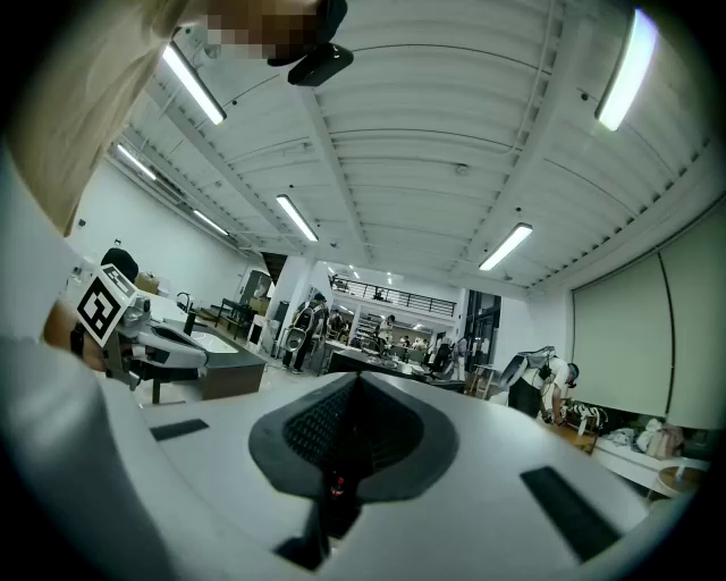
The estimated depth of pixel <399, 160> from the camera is 1.55m.
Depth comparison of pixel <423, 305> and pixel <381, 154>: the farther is pixel <423, 305>.
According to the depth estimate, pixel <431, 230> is 2.49m from the camera.
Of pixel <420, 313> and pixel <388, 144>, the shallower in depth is pixel <388, 144>.
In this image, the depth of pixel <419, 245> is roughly 2.97m.
